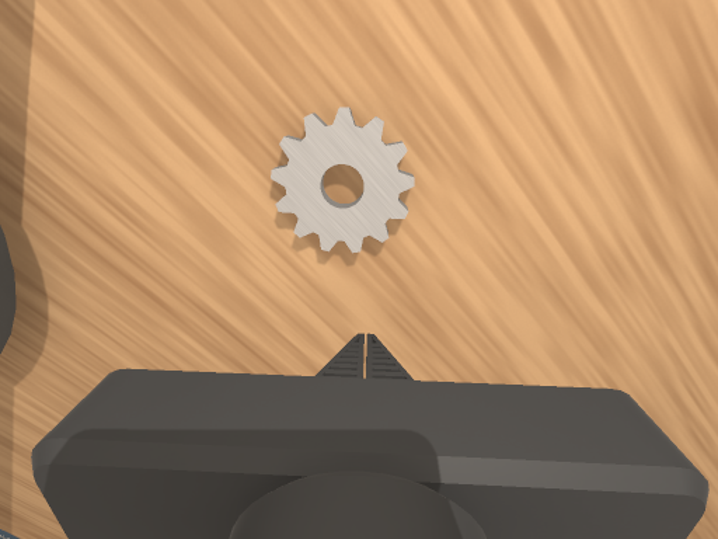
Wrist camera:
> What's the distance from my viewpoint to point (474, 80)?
11.5 cm
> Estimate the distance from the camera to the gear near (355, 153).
12.0 cm
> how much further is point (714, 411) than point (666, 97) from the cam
5.6 cm
